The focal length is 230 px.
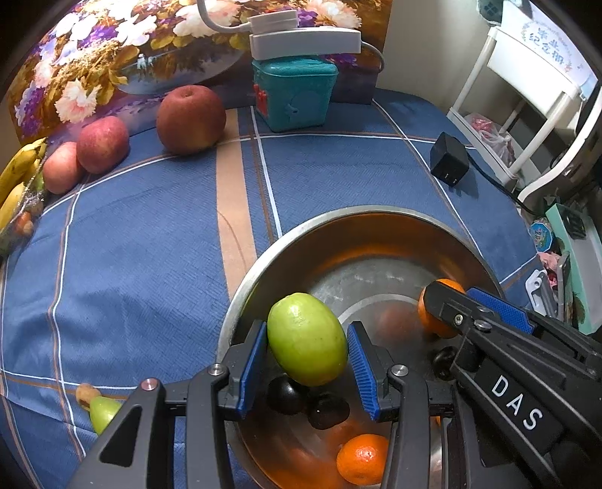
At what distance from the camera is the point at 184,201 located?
0.589 ft

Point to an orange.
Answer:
(433, 320)

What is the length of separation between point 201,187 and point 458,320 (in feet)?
0.689

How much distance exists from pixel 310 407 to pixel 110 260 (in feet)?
0.633

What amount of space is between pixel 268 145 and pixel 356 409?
24.5cm

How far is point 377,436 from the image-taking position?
9.8 cm

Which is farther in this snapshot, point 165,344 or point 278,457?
point 165,344

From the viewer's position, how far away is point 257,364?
0.087m

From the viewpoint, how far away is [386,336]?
0.150 m

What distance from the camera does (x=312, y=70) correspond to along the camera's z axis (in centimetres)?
18.1

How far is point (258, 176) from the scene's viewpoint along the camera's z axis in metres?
0.199

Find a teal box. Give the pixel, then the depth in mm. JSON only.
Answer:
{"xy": [295, 95], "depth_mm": 203}

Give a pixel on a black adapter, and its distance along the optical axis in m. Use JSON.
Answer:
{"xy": [449, 159], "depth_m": 0.212}

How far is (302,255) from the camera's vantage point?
0.148 metres

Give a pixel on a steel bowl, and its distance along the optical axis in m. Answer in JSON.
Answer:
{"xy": [376, 211], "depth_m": 0.160}

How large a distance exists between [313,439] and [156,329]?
0.131 metres

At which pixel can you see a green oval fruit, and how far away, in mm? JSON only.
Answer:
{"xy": [306, 344], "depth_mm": 95}

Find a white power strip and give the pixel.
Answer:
(304, 41)

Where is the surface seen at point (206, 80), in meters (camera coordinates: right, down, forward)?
(-0.118, -0.210, 0.219)

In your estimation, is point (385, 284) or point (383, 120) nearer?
point (385, 284)

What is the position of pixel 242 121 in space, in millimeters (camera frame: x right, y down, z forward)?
(-71, -151, 248)

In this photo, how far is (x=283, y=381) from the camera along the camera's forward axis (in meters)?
0.114
